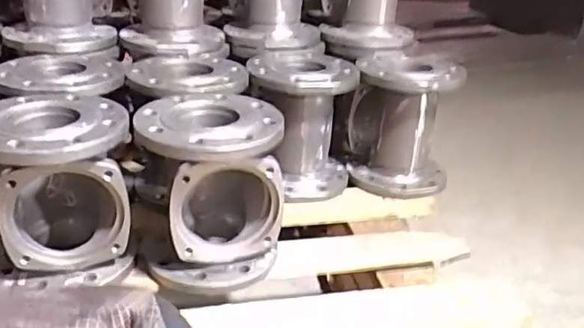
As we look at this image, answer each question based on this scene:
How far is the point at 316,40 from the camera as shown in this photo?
1.067 metres

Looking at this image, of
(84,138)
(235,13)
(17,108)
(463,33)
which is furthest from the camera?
(463,33)

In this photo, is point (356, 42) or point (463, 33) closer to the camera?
point (356, 42)

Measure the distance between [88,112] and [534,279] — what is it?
0.873 m

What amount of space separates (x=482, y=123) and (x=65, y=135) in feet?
4.980

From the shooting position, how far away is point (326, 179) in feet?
3.275

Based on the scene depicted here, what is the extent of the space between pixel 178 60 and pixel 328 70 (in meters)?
0.258

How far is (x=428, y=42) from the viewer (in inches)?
84.27

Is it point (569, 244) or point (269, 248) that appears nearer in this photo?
point (269, 248)

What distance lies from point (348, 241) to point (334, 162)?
0.221m

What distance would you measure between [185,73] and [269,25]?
0.667 ft

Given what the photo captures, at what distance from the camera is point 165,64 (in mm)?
953

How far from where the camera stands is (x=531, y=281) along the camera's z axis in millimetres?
1069

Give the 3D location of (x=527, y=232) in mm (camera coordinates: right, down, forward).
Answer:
(528, 154, 1248)

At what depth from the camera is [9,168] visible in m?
0.644

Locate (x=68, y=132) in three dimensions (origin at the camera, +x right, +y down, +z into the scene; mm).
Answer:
(-273, -39, 678)

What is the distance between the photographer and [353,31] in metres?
1.084

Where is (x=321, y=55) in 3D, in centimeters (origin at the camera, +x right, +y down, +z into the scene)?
(5.5, -20.2, 102.9)

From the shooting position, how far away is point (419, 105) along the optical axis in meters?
0.961

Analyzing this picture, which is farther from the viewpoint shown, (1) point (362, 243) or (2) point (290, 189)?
(2) point (290, 189)

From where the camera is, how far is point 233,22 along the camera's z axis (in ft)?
3.694

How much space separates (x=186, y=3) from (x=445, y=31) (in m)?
1.431

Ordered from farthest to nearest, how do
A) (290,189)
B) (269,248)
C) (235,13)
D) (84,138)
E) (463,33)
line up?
(463,33) → (235,13) → (290,189) → (269,248) → (84,138)
